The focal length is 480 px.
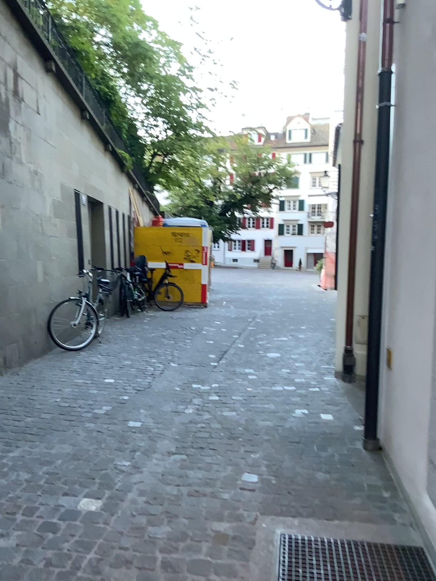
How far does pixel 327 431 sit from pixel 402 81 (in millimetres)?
2442

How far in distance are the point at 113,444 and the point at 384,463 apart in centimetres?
177

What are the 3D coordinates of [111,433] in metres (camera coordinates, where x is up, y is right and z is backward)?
(-1.08, -0.77, -3.50)

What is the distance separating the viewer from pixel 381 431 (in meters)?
3.23

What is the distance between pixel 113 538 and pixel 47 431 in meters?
1.47

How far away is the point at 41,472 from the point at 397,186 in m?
2.75

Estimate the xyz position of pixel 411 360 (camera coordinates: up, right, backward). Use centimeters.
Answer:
(-41, 103, -256)

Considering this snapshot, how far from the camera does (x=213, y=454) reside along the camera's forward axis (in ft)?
10.5

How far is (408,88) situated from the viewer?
271cm

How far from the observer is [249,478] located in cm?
285

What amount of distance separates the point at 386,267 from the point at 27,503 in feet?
8.15

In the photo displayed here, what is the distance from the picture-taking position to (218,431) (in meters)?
3.64

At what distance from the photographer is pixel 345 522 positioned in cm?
239

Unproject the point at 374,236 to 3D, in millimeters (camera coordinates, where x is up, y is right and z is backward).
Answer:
(320, 1047, -3217)

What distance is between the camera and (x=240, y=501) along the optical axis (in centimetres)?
259

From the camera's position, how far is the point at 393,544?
2.23 metres

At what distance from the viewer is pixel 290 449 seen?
10.8 feet
